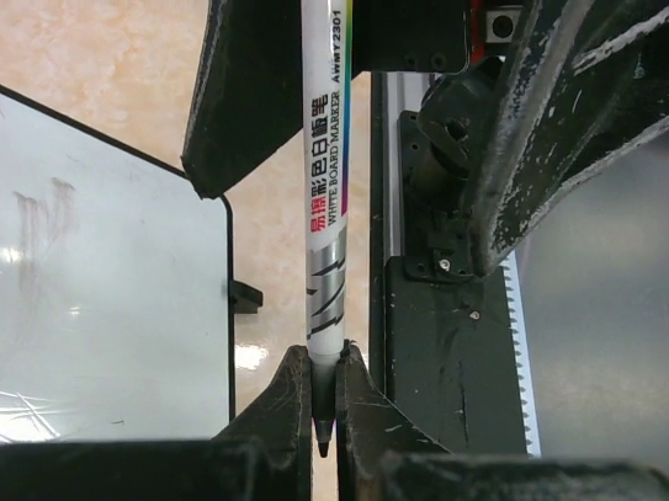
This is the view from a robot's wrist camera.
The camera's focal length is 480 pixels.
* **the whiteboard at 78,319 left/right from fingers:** Left: 14 centimeters
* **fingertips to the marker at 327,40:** 9 centimeters
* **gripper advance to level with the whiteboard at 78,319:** 8 centimeters
